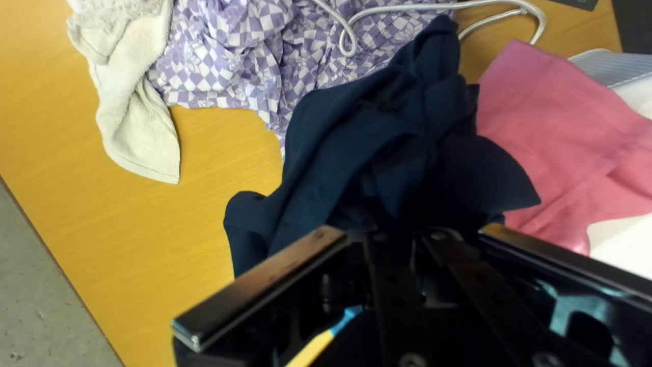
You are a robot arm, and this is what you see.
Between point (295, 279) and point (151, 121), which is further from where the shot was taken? point (151, 121)
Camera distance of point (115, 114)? about 20.3 inches
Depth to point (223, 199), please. about 22.7 inches
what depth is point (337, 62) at about 18.5 inches
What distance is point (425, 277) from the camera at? about 5.0 inches
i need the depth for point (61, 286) about 26.1 inches
